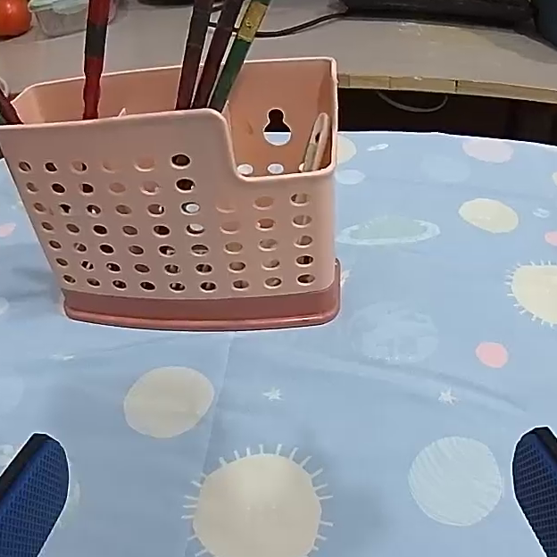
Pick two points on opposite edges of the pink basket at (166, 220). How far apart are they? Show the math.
Actual size ≈ 16.0 cm
Edges: (163, 66), (176, 329)
Size in pixels = √((176 - 163)² + (329 - 66)²) = 263 px
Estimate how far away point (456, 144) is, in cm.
49.8
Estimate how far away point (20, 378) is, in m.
0.316
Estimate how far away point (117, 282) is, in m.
0.330
